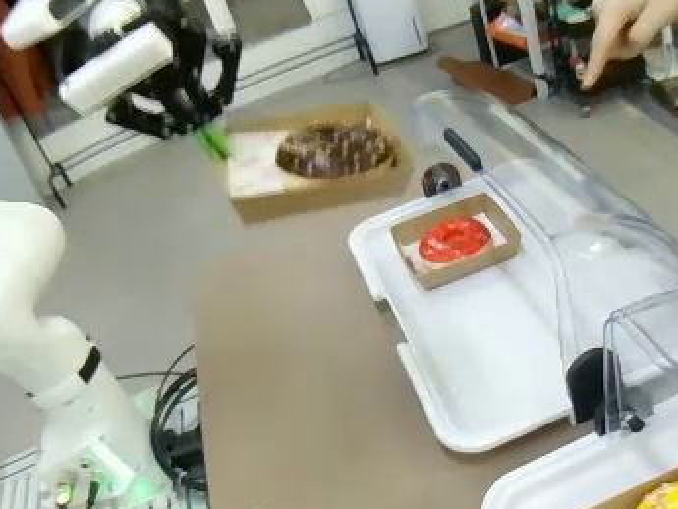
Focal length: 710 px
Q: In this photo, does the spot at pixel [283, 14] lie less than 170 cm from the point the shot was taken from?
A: No
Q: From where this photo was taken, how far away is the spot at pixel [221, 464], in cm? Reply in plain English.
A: In this image, the depth of the spot at pixel [221, 464] is roughly 75.1 cm.
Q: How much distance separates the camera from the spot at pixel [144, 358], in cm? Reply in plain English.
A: Measured from the camera, the spot at pixel [144, 358] is 233.7 cm away.
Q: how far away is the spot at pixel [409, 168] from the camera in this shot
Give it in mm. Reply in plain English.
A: The z-distance from the camera to the spot at pixel [409, 168] is 535 mm.
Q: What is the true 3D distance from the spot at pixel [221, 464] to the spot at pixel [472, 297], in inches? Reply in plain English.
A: The Euclidean distance from the spot at pixel [221, 464] to the spot at pixel [472, 297] measures 13.5 in.
